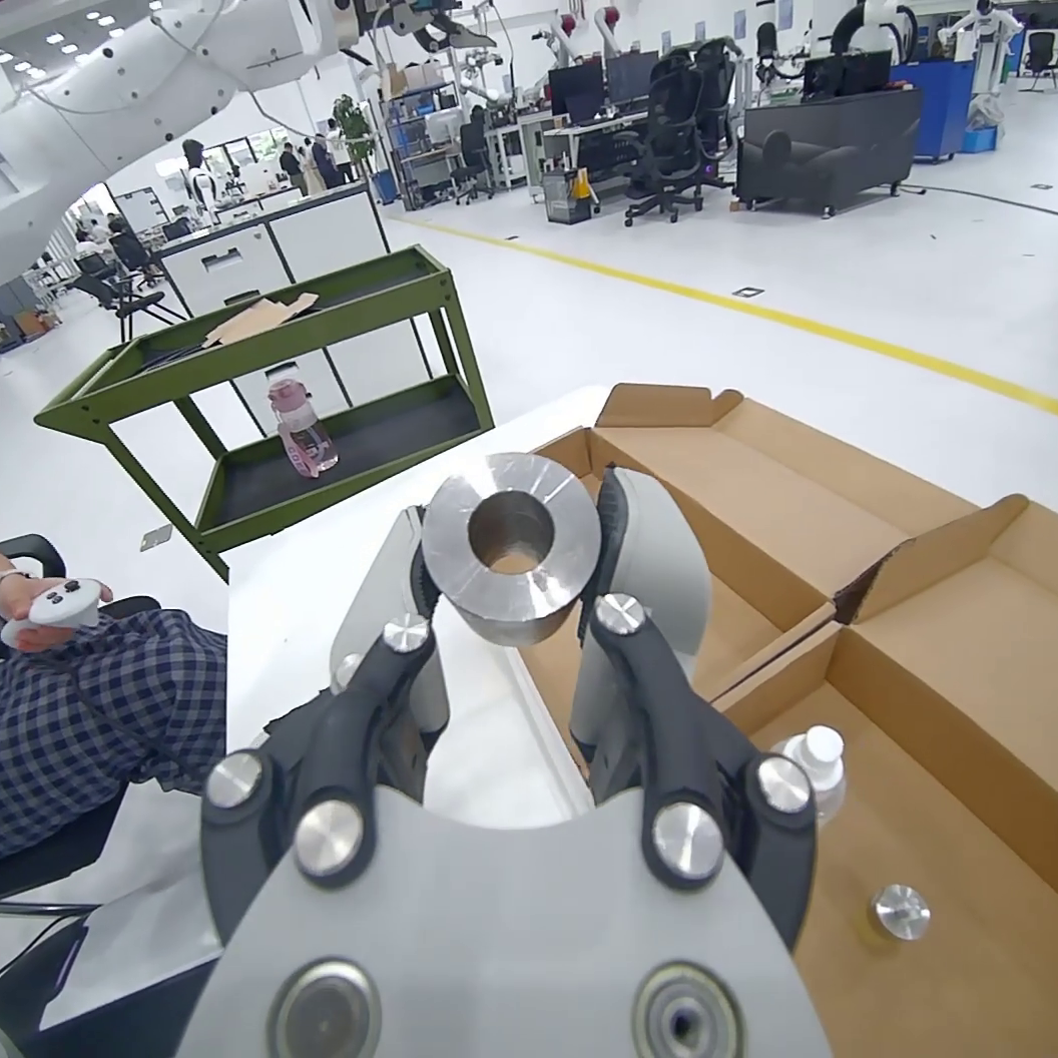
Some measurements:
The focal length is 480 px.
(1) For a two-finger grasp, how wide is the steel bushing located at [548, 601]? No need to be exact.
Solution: Somewhere near 39 millimetres.
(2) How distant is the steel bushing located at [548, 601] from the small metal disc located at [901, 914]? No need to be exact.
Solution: Roughly 288 millimetres in a straight line.
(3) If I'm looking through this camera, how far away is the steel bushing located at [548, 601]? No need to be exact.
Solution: 100 millimetres or so.
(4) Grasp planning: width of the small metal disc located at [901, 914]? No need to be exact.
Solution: I'd estimate 29 millimetres.
